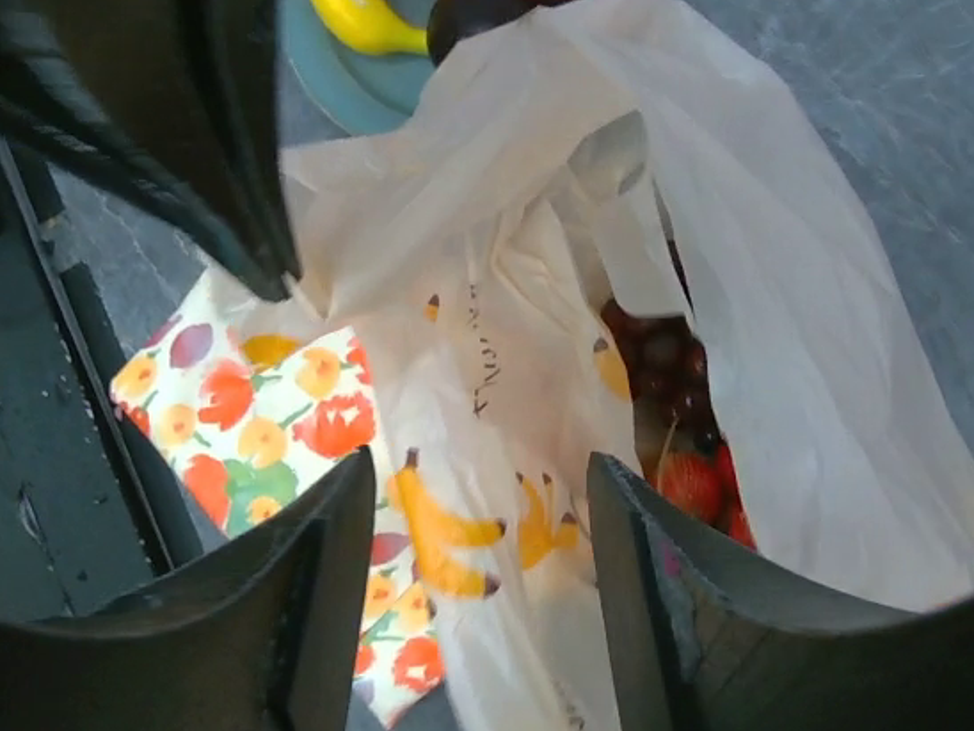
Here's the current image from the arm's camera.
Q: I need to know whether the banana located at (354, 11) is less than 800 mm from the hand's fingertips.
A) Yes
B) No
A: A
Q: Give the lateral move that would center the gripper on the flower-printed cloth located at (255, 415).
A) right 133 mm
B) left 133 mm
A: B
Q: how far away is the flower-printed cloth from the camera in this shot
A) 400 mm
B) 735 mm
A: A
